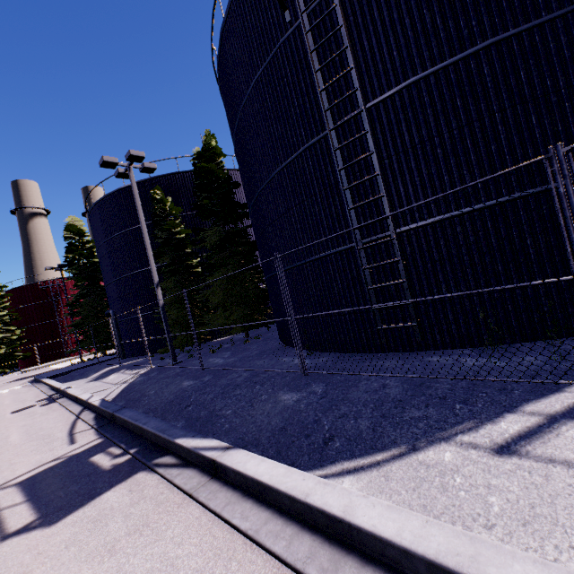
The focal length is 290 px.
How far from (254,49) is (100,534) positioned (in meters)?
12.1

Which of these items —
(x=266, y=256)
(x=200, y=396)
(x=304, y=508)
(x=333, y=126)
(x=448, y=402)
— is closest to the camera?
(x=304, y=508)

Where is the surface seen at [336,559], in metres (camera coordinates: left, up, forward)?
(-0.41, -2.22, 2.34)

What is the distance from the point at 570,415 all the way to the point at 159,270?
18.8m

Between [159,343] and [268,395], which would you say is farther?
[159,343]

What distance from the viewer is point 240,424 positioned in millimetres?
5902

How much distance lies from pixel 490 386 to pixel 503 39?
661 cm

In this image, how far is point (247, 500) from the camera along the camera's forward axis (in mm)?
3281

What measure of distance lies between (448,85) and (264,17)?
20.2 feet

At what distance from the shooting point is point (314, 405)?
212 inches

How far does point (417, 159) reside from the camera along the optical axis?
648 cm

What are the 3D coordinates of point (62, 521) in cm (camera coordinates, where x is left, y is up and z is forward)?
(299, -312, 382)

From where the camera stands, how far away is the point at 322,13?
7.28m

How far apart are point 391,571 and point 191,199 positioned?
70.9ft

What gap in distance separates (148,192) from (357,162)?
58.7 feet

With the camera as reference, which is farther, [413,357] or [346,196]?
[346,196]

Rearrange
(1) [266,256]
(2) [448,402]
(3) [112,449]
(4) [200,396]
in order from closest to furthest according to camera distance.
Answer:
(2) [448,402] < (3) [112,449] < (4) [200,396] < (1) [266,256]

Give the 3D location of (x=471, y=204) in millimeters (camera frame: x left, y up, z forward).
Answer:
(-3916, 1744, 6098)

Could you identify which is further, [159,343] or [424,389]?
[159,343]

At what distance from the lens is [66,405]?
10547 mm

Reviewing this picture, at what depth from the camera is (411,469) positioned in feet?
11.3

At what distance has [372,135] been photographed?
6652mm

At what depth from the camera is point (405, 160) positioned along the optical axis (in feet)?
21.7
